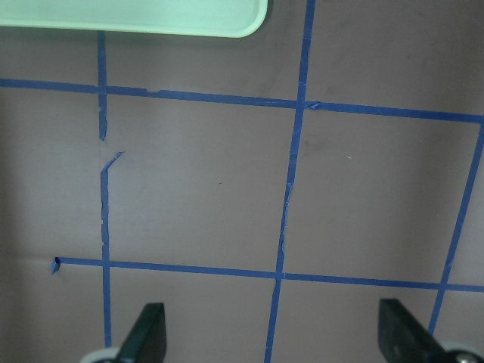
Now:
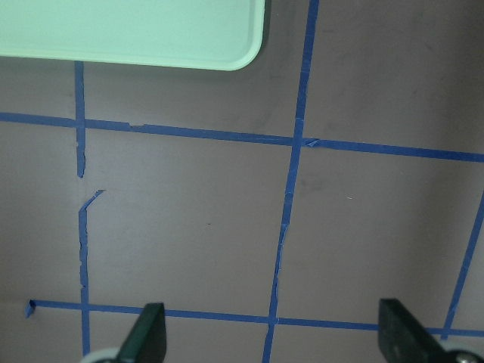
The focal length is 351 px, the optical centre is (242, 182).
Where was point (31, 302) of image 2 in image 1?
[56, 259]
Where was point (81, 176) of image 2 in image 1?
[103, 139]
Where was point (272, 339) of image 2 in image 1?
[279, 294]
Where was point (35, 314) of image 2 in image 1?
[60, 270]
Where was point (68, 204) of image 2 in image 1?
[91, 166]
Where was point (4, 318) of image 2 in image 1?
[31, 275]
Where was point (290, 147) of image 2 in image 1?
[293, 110]
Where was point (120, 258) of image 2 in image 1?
[138, 216]
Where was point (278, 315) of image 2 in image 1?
[284, 271]
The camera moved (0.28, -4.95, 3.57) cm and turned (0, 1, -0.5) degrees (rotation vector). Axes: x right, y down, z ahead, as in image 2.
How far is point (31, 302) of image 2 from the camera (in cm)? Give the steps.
Match in image 1: (56, 259)
Lens distortion: small
With the camera's turn undone = (56, 259) rotated by (0, -1, 0.5) degrees = (47, 258)
Disparity in y = 258 − 302 = -44 px
Pixels from centre = 258 − 182 = 76 px
Depth = (focal length × move down − pixels from centre × move ahead) / disparity = (351 × (-4.95) − 76 × 3.57) / (-44) = (-1737.45 − 271.32) / (-44) = -2008.77 / (-44) = 45.7 cm
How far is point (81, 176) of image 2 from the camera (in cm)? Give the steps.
Match in image 1: (103, 139)
Lens distortion: small
With the camera's turn undone = (103, 139) rotated by (0, -1, 0.5) degrees = (96, 137)
Disparity in y = 137 − 176 = -39 px
Pixels from centre = 137 − 182 = -45 px
Depth = (focal length × move down − pixels from centre × move ahead) / disparity = (351 × (-4.95) − (-45) × 3.57) / (-39) = (-1737.45 − (-160.65)) / (-39) = -1576.8 / (-39) = 40.4 cm
